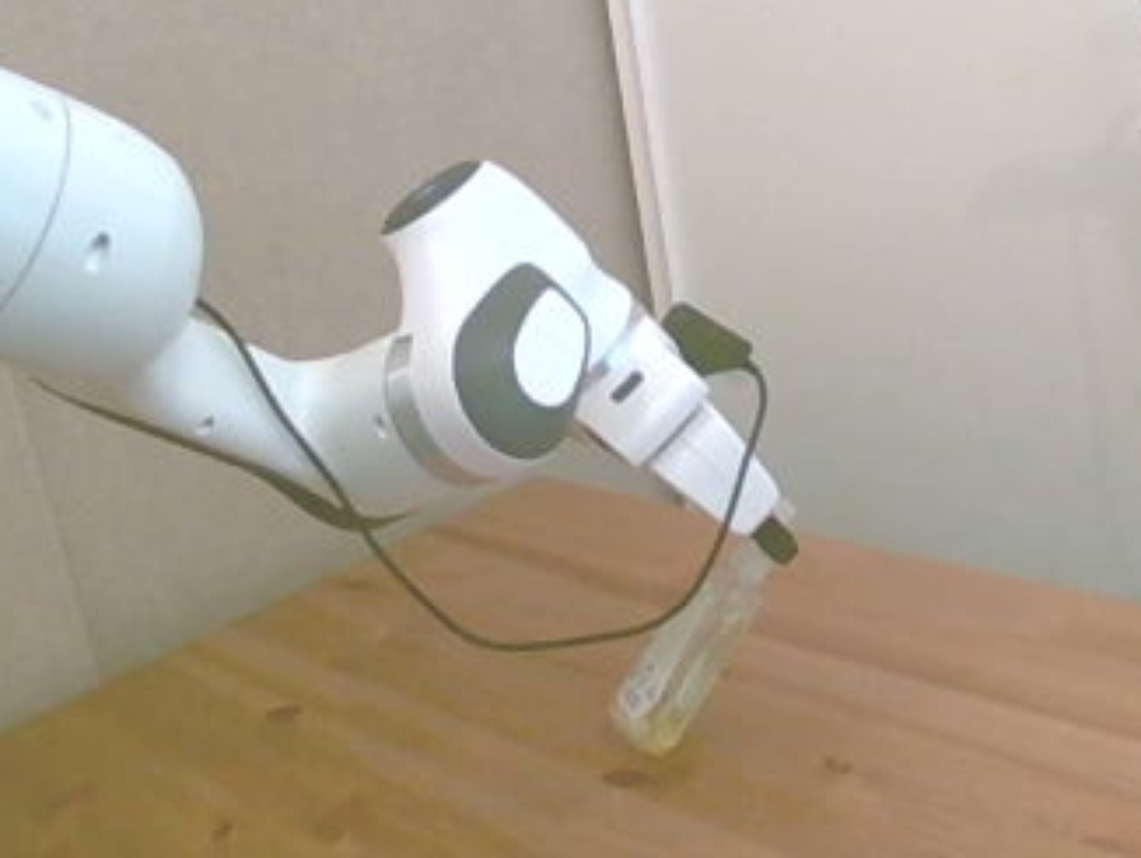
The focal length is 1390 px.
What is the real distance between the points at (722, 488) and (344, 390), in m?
0.214
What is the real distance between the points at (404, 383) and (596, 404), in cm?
12.7
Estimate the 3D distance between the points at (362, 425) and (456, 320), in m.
0.078
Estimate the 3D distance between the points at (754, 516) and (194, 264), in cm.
35.2
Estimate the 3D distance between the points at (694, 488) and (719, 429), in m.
0.036
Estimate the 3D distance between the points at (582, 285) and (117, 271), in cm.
29.1
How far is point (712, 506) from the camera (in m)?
0.788
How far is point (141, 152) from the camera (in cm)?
55.6
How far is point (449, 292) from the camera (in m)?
0.718
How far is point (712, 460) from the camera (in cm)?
78.3
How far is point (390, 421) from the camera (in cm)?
71.3
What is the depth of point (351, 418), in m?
0.727
